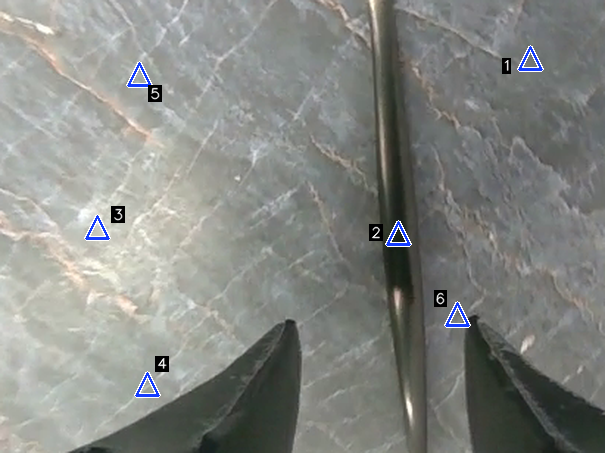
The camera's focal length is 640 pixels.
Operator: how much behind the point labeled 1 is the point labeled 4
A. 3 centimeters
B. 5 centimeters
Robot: A
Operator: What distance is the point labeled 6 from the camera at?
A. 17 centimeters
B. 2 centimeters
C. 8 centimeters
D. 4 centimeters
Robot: A
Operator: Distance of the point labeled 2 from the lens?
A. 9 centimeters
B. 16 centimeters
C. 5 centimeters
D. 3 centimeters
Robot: B
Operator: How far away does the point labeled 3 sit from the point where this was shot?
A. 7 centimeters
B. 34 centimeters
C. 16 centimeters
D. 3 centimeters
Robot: C
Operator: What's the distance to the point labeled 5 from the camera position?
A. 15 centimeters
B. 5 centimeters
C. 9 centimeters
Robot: A
